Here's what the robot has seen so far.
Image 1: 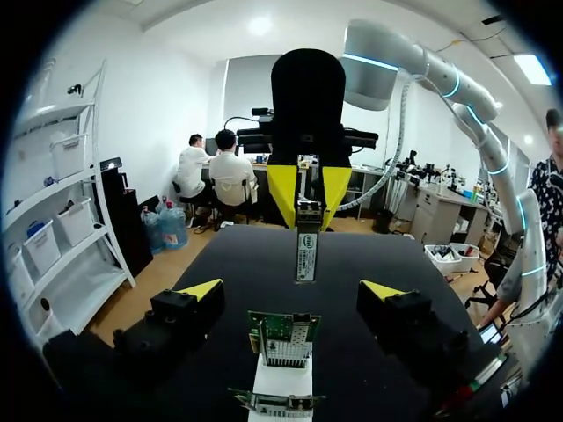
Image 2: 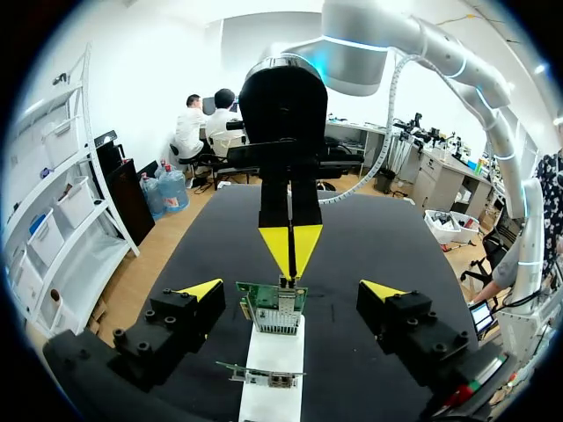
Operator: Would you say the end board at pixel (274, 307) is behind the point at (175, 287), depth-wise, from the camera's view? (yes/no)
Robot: No
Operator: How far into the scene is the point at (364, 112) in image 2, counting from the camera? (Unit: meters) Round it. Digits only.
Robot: 2.2
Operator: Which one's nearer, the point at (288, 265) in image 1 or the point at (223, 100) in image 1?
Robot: point at (288, 265) in image 1
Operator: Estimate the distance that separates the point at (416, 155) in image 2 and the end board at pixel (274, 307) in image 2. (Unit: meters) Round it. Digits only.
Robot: 2.6
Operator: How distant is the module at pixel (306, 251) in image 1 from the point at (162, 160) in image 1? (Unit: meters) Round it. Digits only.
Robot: 2.6
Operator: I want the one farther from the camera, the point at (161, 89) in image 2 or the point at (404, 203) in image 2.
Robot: point at (161, 89) in image 2
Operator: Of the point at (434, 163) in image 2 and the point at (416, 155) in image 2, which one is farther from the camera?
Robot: point at (416, 155) in image 2
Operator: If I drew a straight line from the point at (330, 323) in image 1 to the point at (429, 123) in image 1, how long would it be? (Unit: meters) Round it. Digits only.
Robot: 3.4
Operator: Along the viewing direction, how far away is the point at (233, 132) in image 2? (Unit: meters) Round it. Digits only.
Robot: 1.7
